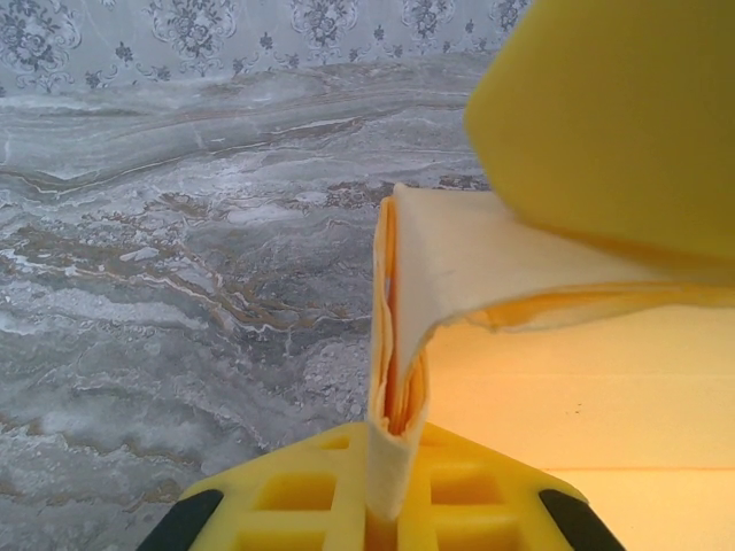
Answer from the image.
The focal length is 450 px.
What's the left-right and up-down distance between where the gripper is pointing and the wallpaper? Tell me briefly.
Move 23.4 centimetres left and 8.4 centimetres up.
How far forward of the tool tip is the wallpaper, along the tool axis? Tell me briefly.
Around 29.6 centimetres forward.
